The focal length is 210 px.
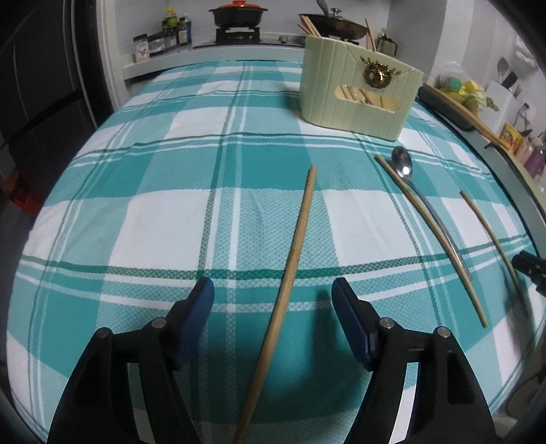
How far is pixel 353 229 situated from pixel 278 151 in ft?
0.371

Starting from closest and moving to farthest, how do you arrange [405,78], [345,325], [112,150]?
[345,325], [405,78], [112,150]

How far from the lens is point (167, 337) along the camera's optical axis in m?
0.066

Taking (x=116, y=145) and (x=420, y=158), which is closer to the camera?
(x=116, y=145)

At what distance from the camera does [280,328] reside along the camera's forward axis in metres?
0.113

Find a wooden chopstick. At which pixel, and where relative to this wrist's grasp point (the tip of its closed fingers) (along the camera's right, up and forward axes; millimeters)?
(289, 269), offset (12, 6, 6)

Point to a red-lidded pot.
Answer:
[239,14]

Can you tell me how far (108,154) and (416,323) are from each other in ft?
1.227

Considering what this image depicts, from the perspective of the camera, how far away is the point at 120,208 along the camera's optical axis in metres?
0.157

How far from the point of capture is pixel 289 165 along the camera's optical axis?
0.659ft

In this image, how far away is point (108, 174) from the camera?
0.184 metres

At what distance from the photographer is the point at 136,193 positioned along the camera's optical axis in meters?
0.168

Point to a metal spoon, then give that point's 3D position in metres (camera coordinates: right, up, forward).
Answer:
[402, 167], at (0.151, 0.068, 0.202)

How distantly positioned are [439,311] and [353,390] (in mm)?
94

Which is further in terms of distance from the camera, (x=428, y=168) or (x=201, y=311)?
(x=428, y=168)

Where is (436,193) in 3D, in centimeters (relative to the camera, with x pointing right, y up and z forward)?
(20.7, 4.2, 20.3)

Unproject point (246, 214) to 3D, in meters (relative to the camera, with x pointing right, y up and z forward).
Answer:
(-0.019, 0.009, 0.163)

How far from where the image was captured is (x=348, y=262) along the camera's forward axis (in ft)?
0.466

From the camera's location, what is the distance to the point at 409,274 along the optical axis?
0.446 ft

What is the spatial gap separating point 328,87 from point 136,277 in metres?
0.277

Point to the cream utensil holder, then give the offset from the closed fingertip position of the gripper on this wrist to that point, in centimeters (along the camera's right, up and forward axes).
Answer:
[358, 95], offset (11.2, 20.3, 8.5)
